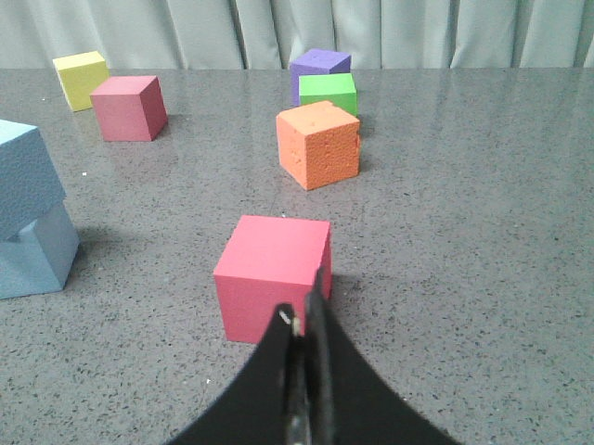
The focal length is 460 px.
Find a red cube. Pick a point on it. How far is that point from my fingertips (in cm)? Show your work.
Where the fingertips would meet: pixel (305, 337), depth: about 11.7 cm
Red cube: pixel (128, 106), depth: about 52.9 cm
Forward = object depth - fingertip depth = 52.9 - 11.7 = 41.2 cm
Right of the fingertips: about -19.4 cm
Down from the fingertips: about -15.4 cm
Total distance = sqrt(forward^2 + right^2 + down^2) = sqrt(41.2^2 + (-19.4)^2 + (-15.4)^2) = 48.1 cm
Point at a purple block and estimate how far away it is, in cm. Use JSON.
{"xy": [316, 60], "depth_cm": 58.6}
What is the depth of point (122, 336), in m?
0.313
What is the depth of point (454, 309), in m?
0.315
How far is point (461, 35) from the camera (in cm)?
68.0
